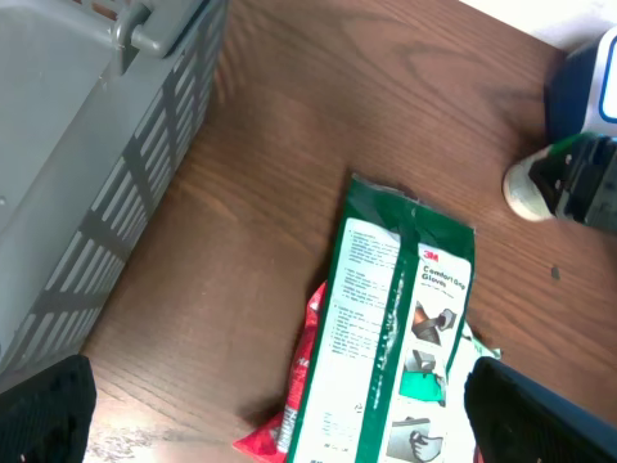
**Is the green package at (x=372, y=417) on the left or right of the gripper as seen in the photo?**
right

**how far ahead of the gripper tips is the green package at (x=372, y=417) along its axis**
16.2 centimetres

